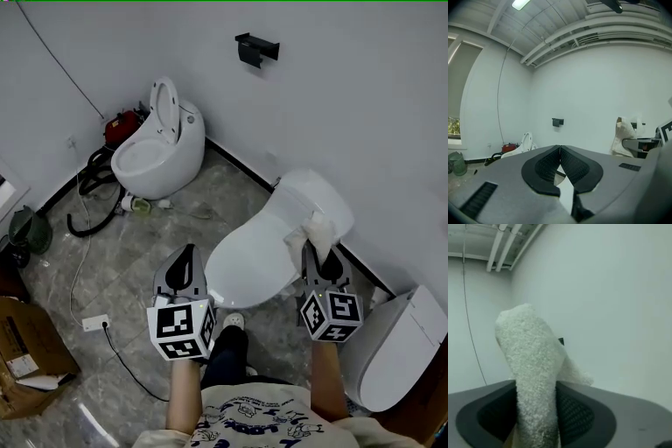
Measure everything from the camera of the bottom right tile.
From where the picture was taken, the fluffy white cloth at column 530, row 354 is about 3.8 inches away.
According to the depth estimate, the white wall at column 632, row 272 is 22.6 inches from the camera.
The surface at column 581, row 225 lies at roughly 28.1 inches from the camera.
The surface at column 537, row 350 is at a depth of 3.9 inches.
